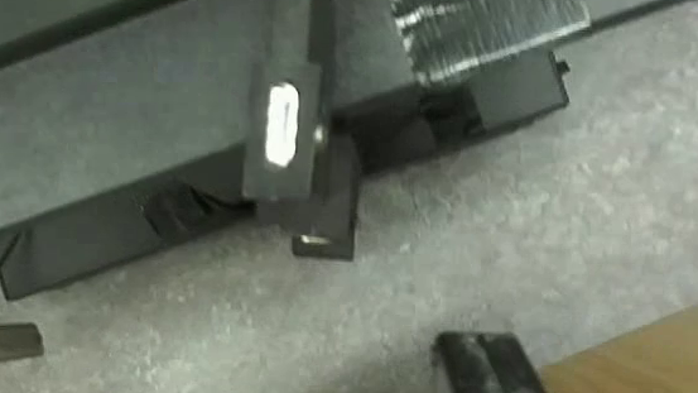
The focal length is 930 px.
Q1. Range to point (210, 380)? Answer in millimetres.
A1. Approximately 1009 millimetres.

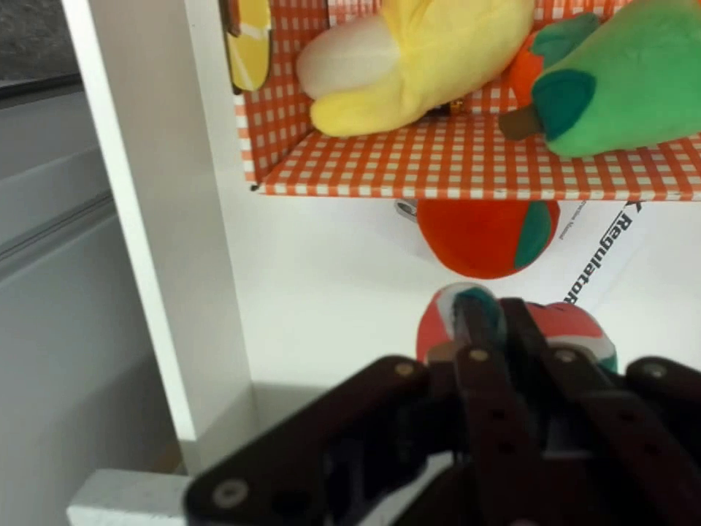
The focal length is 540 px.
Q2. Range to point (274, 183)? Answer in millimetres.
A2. Approximately 270 millimetres.

